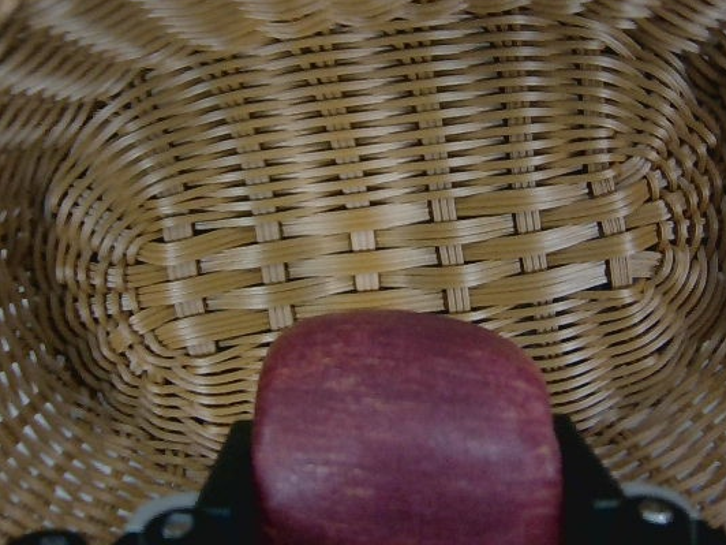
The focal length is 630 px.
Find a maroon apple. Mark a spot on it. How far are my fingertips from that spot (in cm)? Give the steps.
Where the fingertips would meet: at (397, 445), depth ≈ 16.0 cm
Maroon apple: at (404, 429), depth ≈ 12.1 cm
Ahead = object depth - fingertip depth = 12.1 - 16.0 = -3.9 cm
Right of the fingertips ≈ -0.2 cm
Down from the fingertips ≈ -1.7 cm
Distance = √(ahead² + right² + down²) = √((-3.9)² + (-0.2)² + (-1.7)²) = 4.3 cm
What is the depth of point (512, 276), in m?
0.24
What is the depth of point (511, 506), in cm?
12.0
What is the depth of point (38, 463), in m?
0.23
